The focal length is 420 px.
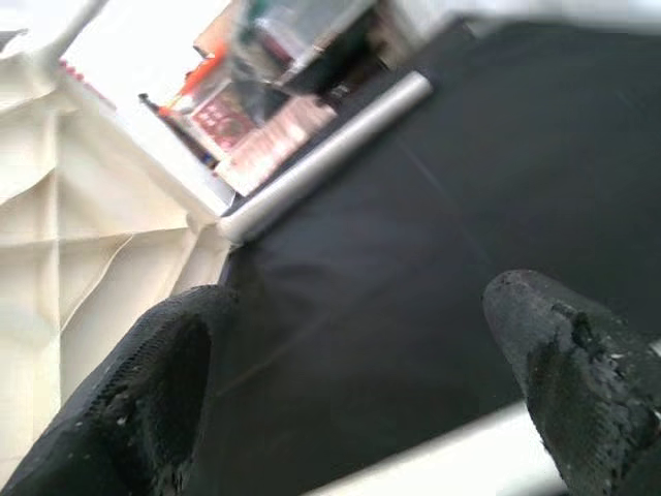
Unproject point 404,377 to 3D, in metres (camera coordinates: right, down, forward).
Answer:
(0.050, 0.091, 0.287)

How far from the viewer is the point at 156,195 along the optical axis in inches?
22.61

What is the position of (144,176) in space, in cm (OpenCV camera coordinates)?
(-26.1, -9.5, 58.1)

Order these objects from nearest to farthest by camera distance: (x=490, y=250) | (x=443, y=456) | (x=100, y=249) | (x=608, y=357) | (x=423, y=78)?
(x=608, y=357)
(x=443, y=456)
(x=490, y=250)
(x=100, y=249)
(x=423, y=78)

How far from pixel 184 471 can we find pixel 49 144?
51.9 centimetres

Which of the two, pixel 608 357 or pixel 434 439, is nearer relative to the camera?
pixel 608 357

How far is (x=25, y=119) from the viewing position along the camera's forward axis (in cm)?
46.9

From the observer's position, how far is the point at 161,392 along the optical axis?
0.065m

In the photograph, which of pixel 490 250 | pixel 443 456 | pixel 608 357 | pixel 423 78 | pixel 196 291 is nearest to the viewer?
pixel 608 357

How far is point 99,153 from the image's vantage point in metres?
0.537

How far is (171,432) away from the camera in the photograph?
68mm

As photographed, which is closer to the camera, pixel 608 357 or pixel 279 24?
pixel 608 357

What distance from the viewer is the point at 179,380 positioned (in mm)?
71

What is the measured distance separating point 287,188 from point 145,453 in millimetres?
647

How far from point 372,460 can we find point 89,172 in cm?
45.2

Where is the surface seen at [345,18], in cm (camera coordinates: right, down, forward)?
(3.4, -55.8, 103.1)

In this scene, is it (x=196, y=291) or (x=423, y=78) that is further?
(x=423, y=78)

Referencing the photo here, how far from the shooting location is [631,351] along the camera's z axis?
0.063m

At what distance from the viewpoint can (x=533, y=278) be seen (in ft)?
0.293

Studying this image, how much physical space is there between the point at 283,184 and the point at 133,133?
234 mm

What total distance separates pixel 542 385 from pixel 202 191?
0.676m

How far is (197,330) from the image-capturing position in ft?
0.256
